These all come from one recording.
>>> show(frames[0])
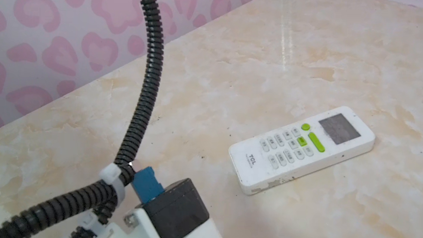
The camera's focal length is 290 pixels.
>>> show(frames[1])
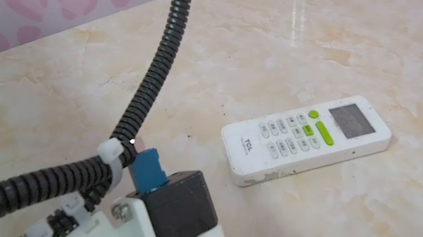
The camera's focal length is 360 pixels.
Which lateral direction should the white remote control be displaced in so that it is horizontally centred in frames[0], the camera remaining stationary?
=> left
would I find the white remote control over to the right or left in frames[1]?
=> right
